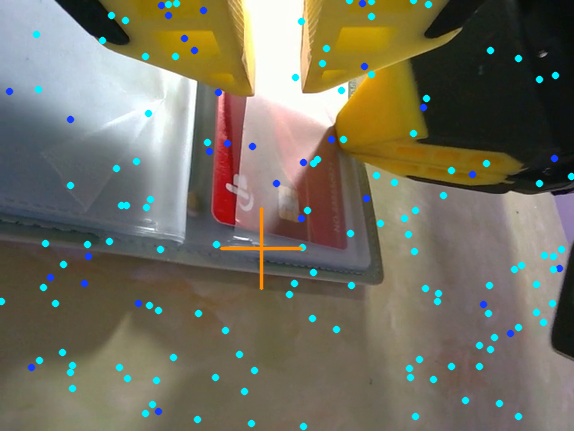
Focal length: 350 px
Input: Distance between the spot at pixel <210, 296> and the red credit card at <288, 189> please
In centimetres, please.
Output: around 4.1 cm
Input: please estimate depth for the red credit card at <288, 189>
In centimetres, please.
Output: around 11.1 cm
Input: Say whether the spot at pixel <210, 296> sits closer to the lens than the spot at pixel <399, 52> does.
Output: no
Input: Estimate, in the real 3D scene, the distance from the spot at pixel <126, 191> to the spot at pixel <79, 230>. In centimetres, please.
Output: around 1.3 cm
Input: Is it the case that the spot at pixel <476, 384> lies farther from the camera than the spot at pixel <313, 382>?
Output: yes
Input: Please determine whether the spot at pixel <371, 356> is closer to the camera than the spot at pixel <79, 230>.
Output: no
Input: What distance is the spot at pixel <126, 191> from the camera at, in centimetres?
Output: around 7.8 cm
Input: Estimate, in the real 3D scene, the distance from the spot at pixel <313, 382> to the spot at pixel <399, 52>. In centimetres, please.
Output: around 9.5 cm
